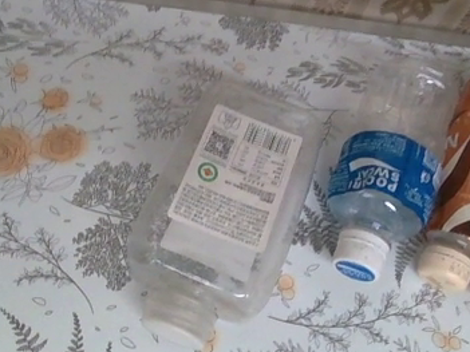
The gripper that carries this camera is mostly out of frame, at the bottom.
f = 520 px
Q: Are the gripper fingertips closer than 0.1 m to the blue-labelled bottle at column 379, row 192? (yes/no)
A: no
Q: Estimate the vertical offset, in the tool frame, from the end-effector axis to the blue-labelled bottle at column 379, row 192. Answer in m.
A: down by 0.089 m
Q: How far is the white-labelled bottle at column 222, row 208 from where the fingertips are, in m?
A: about 0.214 m
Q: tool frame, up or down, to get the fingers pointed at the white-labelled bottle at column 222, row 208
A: down
